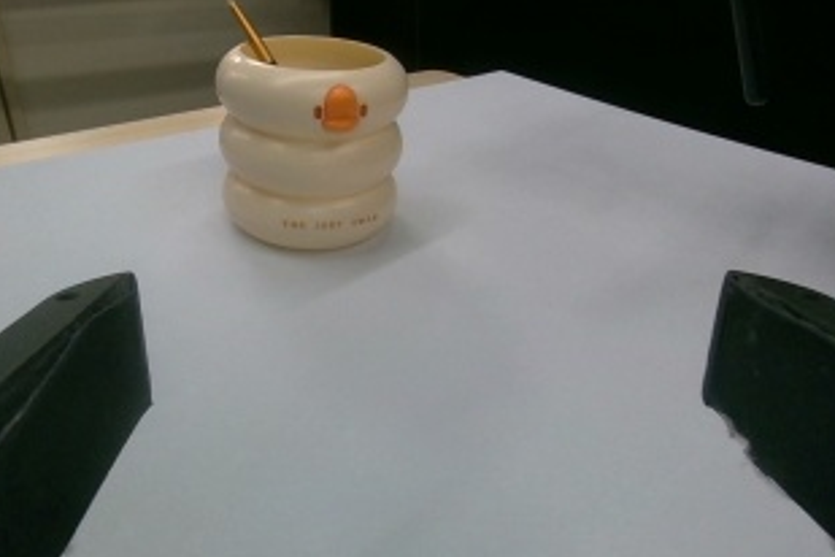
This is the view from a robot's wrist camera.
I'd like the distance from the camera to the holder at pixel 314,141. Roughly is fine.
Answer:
29 centimetres
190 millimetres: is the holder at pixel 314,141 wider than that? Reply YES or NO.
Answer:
NO
